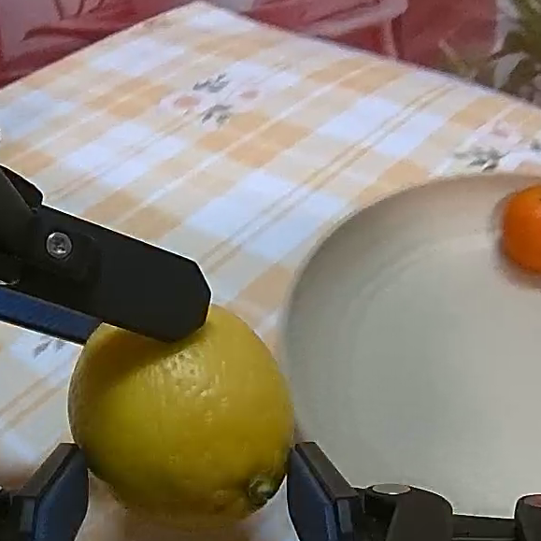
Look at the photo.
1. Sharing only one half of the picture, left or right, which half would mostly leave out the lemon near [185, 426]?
Right
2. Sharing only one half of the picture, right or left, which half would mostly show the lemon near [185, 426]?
Left
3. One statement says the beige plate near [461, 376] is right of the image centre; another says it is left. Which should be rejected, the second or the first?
The second
